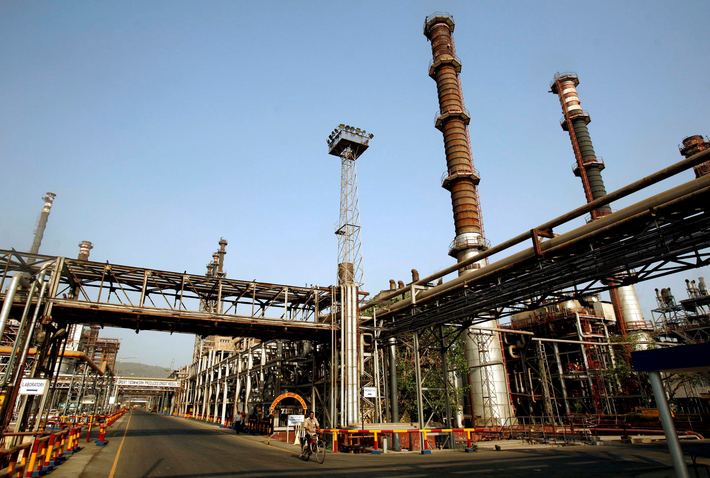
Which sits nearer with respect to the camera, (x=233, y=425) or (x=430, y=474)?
(x=430, y=474)

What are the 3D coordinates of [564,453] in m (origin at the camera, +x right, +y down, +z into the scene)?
(8.77, 9.01, 16.69)

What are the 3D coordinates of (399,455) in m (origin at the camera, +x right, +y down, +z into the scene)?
(1.87, 9.12, 16.77)

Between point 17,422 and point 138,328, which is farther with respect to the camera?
point 138,328

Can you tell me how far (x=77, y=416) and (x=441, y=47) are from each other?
5250 centimetres

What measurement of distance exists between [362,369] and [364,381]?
138 inches

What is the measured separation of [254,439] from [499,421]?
67.2ft

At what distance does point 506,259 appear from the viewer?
15844 millimetres

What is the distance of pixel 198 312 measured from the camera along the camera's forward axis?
2180cm

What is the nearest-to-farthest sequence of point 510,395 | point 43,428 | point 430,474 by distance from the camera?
point 430,474
point 43,428
point 510,395

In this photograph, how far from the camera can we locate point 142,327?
2267 cm

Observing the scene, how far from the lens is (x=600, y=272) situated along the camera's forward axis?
13570 mm

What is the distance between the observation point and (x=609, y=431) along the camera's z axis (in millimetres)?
28703

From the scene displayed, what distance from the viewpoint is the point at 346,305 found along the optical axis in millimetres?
24578

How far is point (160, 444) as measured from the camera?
20.6 meters

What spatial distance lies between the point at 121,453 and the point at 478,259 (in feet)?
56.5

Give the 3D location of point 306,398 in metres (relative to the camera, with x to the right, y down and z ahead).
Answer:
(-3.59, 11.89, 29.61)

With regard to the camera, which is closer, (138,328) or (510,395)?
(138,328)

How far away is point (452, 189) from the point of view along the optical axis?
41.7 m

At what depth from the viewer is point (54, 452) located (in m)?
13.7

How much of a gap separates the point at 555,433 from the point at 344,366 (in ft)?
44.0

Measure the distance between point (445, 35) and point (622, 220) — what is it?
44.5 meters

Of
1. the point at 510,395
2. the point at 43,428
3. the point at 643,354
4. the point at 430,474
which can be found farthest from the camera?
the point at 510,395
